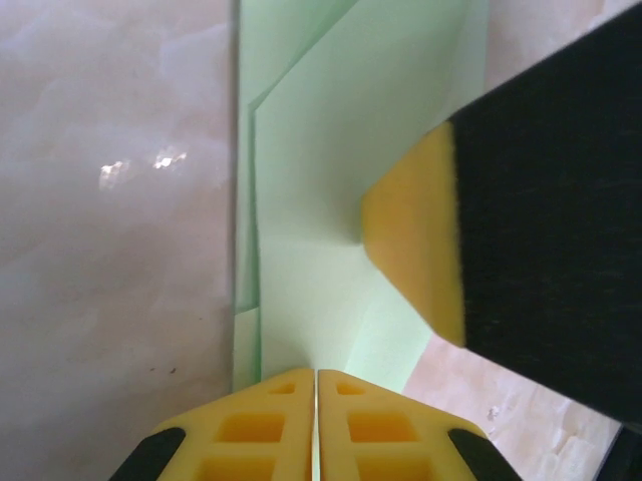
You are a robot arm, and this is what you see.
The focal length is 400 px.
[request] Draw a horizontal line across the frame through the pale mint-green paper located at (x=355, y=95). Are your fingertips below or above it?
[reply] Below.
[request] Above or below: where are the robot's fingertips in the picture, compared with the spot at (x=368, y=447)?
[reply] Above.
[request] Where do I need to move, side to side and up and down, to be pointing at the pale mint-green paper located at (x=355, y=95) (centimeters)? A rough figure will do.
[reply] 1 cm right and 6 cm up.
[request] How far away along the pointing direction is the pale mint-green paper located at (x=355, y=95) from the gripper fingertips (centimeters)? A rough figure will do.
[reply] Approximately 4 cm.
